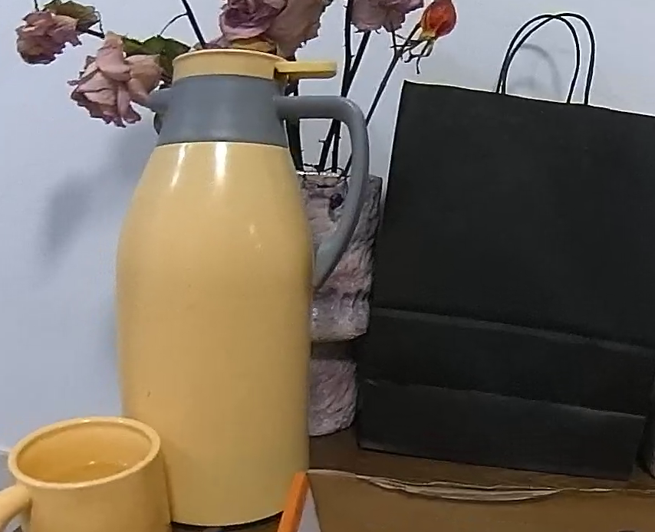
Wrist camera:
<question>In terms of depth, which comes first from the camera: the spot at [139, 24] or the spot at [265, 39]?</question>
<answer>spot at [265, 39]</answer>
<question>In terms of depth, which comes first from the camera: the spot at [380, 392] or the spot at [294, 303]?</question>
<answer>spot at [294, 303]</answer>
<question>Could you estimate how far the spot at [531, 385] is from the camera? Measure in mm. Number only.</question>
<answer>454</answer>
